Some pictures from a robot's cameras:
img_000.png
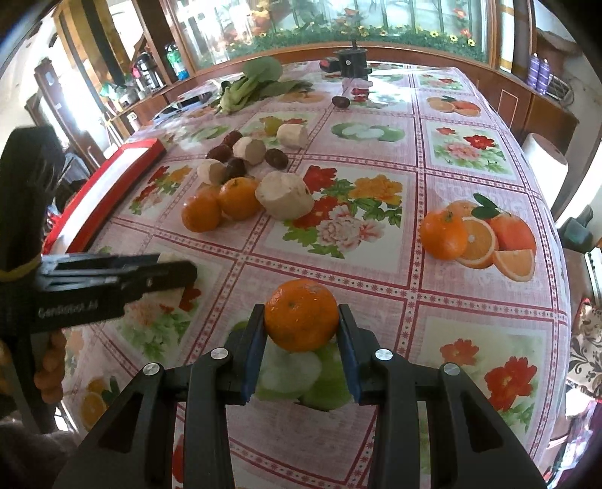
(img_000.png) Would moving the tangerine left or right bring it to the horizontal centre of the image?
left

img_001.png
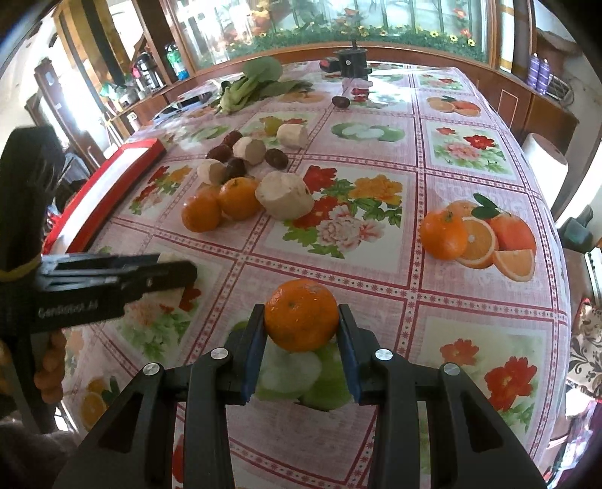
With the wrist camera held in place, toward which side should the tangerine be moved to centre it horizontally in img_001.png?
left

